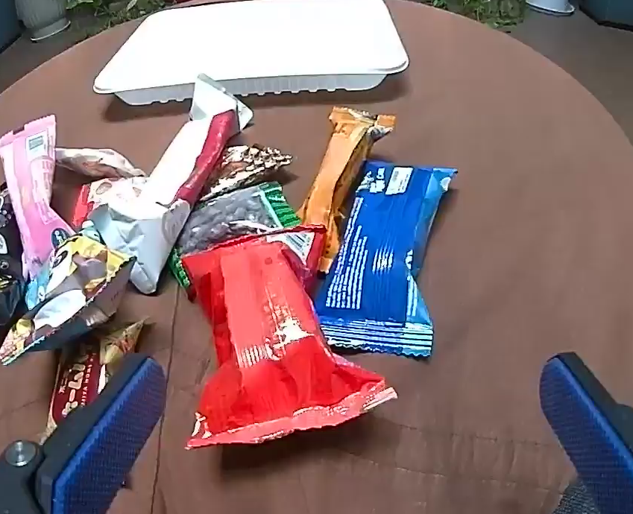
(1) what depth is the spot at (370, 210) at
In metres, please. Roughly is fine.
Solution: 0.23 m
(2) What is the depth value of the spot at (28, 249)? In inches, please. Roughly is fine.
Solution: 9 in
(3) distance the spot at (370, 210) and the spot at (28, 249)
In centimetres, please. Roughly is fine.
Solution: 20 cm
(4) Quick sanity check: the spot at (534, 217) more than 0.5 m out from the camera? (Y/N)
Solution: N
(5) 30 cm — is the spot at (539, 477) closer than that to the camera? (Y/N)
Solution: Y
